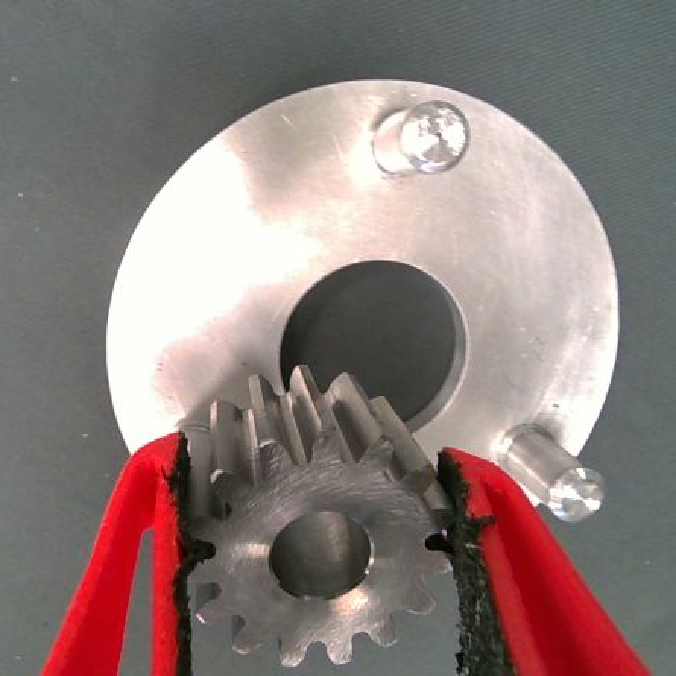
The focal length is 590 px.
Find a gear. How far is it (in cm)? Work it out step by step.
Location: (318, 497)
Edges: (196, 519), (446, 511)
Apparent size = sqrt((446 - 196)^2 + (519 - 511)^2) = 250 px
Actual size: about 3.7 cm
Depth = focal length * actual size / apparent size = 590 * 3.7 / 250 = 8.7 cm
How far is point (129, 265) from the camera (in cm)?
14.1
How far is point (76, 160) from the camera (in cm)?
13.9
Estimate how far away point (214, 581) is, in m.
0.089
